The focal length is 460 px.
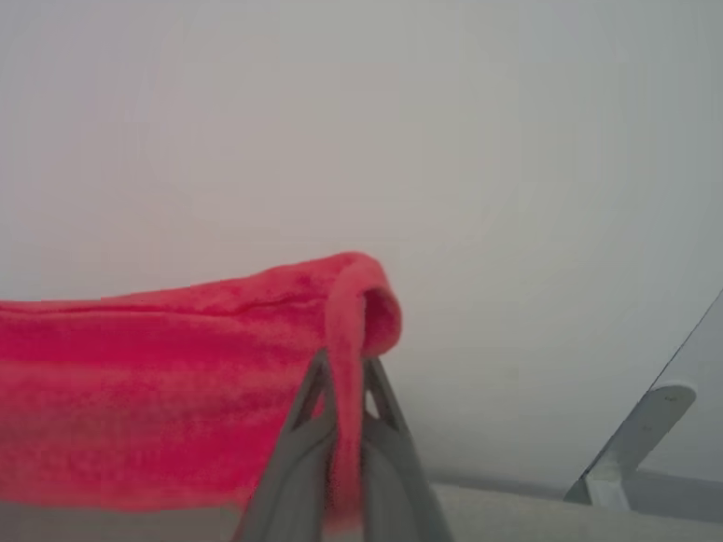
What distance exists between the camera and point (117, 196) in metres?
0.23

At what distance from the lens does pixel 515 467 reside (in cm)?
38.5

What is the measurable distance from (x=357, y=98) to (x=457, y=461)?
0.30 metres

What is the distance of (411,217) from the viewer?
23.9 centimetres

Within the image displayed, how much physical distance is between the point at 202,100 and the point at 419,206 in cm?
11.3

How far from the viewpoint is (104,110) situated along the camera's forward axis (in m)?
0.20

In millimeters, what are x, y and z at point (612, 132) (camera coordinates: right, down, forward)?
(117, -65, 219)

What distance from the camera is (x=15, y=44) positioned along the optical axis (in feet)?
0.61

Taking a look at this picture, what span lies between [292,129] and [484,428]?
0.935 ft

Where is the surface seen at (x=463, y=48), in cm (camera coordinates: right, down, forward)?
(4.0, -8.8, 18.4)

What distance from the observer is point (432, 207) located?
0.773 feet

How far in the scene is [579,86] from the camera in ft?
0.66

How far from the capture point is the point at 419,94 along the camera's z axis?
0.639ft

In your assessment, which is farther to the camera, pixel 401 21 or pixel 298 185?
pixel 298 185

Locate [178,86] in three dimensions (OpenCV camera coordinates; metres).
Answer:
(-0.079, -0.080, 0.195)

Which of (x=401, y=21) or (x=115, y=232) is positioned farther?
(x=115, y=232)

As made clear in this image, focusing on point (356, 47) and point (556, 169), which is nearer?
point (356, 47)

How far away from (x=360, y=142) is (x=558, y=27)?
0.09 m

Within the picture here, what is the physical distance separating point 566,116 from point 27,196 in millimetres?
269

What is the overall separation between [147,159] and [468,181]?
0.508ft

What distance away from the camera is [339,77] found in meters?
0.19
